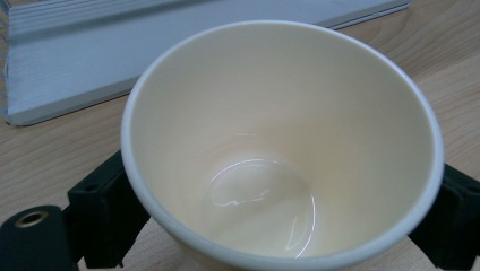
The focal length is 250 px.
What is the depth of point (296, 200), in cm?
12.1
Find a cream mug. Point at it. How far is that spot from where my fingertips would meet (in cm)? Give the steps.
Where the fingertips would meet: pixel (261, 151), depth ≈ 11.4 cm
Cream mug: pixel (282, 148), depth ≈ 12.8 cm
Forward = object depth − fingertip depth = 12.8 − 11.4 = 1.4 cm
Right of the fingertips ≈ 1.2 cm
Down from the fingertips ≈ -0.1 cm
Total distance = √(forward² + right² + down²) = √(1.4² + 1.2² + (-0.1)²) = 1.8 cm
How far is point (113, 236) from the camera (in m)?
0.066
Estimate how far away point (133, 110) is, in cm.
6.8
